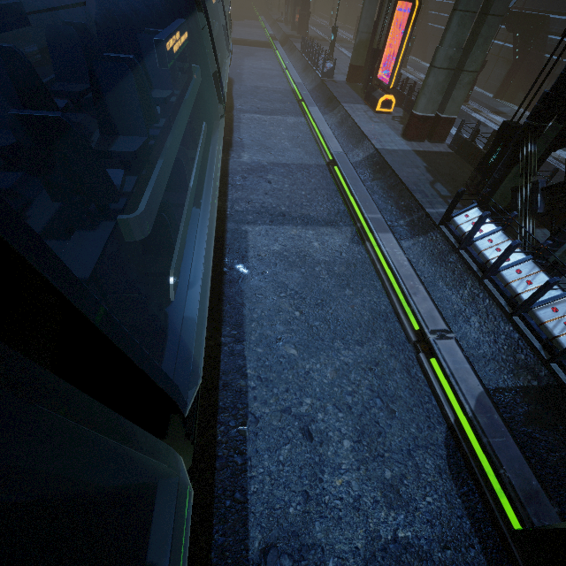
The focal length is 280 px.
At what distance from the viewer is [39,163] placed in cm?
213

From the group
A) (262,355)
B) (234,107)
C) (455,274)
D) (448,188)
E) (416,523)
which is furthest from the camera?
(234,107)

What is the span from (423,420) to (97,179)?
6883 millimetres

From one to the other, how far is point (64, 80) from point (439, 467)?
9.27 meters

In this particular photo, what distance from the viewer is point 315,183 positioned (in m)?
12.6

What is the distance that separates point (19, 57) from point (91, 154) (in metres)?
2.31

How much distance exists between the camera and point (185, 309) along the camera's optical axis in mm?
3457

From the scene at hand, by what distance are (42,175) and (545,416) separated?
343 inches

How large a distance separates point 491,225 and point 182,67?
8819mm

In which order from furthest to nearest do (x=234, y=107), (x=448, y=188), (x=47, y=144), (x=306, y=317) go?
1. (x=234, y=107)
2. (x=448, y=188)
3. (x=306, y=317)
4. (x=47, y=144)

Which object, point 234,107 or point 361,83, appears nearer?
point 234,107

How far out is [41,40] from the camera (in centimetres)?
1025

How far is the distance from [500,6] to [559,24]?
14104 millimetres

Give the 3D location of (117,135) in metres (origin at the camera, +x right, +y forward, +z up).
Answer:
(-1.92, 3.27, 1.70)

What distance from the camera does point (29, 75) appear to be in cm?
324

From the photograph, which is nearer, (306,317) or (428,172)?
(306,317)

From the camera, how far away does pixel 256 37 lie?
132ft

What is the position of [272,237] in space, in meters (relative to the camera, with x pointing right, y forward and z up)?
(-0.35, 9.70, 1.56)

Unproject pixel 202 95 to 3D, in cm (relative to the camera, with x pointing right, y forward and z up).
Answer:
(-209, 739, 491)

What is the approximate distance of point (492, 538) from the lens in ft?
15.6

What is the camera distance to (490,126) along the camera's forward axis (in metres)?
17.2

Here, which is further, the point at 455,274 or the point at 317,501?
the point at 455,274

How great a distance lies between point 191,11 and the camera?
623 centimetres
